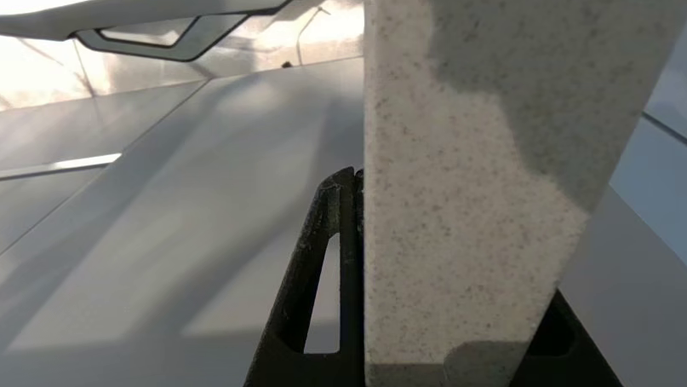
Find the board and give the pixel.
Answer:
[467,153]

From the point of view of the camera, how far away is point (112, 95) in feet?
2.980

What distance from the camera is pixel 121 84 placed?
100.7 centimetres

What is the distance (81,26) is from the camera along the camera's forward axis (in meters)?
0.713

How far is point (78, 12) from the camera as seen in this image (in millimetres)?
689

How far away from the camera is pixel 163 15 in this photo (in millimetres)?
699

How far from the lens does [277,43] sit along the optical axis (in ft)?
3.014

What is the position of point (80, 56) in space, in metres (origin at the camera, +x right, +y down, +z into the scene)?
(-0.467, -0.243, 0.987)

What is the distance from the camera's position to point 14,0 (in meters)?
0.676

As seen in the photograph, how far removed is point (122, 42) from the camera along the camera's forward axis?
2.434 feet
